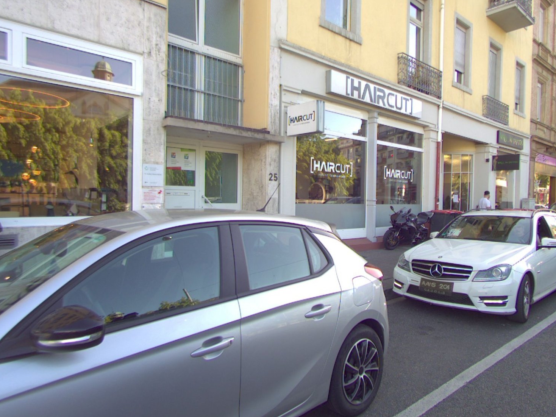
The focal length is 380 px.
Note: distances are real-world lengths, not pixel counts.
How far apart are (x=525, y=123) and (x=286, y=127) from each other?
580 inches

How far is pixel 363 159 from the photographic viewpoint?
10.2m

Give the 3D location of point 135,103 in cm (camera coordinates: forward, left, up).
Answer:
(604, 228, 162)

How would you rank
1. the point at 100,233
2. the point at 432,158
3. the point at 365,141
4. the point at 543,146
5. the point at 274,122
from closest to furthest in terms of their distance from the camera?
the point at 100,233 < the point at 274,122 < the point at 365,141 < the point at 432,158 < the point at 543,146

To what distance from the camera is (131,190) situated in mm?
6077

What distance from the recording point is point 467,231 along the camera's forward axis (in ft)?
23.3

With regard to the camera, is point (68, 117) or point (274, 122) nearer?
point (274, 122)

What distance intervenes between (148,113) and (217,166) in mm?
3188

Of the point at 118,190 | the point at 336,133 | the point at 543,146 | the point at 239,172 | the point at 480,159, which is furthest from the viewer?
the point at 543,146

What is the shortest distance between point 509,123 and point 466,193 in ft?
10.8

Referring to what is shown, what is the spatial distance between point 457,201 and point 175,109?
582 inches

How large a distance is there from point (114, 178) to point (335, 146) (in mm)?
10525

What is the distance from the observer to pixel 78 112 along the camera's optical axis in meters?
9.74

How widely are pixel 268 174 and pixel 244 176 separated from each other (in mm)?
787

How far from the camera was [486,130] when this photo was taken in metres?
14.5

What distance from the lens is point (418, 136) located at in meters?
11.9

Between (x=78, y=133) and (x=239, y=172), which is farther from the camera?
(x=78, y=133)

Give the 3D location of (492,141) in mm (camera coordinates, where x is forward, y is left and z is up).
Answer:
(14766, -8565, 2593)

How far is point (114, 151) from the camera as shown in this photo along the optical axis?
7.40 meters

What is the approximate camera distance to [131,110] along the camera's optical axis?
20.2 ft

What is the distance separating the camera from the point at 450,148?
50.1ft

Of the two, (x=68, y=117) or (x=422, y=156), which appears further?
(x=422, y=156)

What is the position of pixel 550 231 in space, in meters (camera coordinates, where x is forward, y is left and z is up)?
(6.05, -4.45, -0.37)
